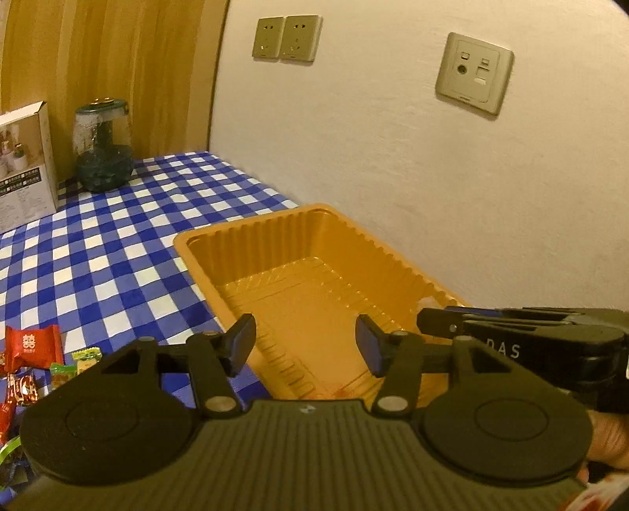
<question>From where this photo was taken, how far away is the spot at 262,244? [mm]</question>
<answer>340 millimetres</answer>
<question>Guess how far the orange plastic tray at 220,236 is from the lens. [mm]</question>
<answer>301 millimetres</answer>
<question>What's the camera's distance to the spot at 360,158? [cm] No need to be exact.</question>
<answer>41 centimetres</answer>
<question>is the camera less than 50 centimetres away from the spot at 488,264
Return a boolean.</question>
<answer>true</answer>
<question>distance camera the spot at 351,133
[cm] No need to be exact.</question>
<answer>40 centimetres</answer>
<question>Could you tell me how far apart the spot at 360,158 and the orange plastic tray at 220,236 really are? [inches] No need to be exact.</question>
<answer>9 inches</answer>
